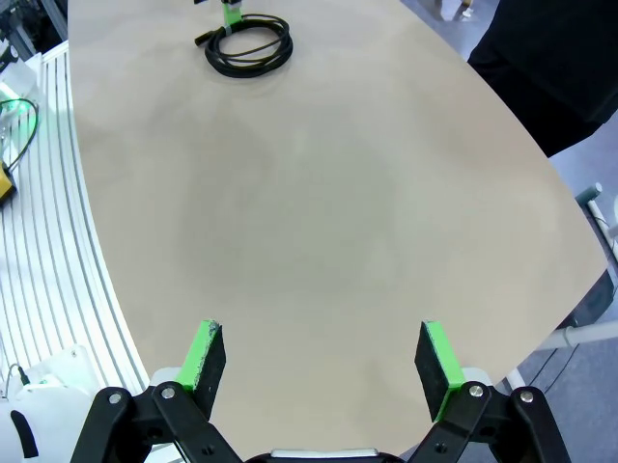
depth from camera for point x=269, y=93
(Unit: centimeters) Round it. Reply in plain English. From where the picture was taken, point x=269, y=93 is about 44cm away.
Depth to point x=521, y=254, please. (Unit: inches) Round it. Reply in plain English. The range from the camera to point x=521, y=254 is 15in.
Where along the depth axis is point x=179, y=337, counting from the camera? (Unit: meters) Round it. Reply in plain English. Seen from the camera, point x=179, y=337 lies at a depth of 0.33m.
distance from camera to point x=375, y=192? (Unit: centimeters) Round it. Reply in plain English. In this image, the depth of point x=375, y=192 is roughly 39cm.
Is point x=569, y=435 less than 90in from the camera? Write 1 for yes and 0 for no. 1
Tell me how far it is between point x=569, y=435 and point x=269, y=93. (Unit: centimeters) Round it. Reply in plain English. Straight-line distance, point x=569, y=435 to point x=269, y=93: 173cm.
